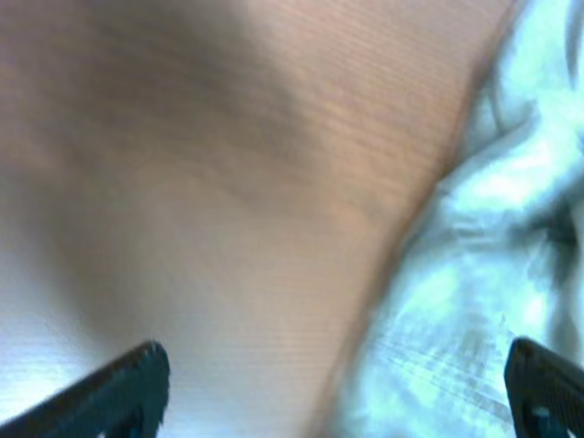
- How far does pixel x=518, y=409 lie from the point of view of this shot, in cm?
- 8.1 cm.
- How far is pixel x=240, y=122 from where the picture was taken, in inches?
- 8.3 in.
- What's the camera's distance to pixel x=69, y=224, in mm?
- 175 mm.
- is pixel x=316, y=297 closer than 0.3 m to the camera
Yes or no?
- Yes.
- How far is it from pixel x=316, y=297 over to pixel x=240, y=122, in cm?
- 10.7 cm.
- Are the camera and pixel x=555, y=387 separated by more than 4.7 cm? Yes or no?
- Yes.
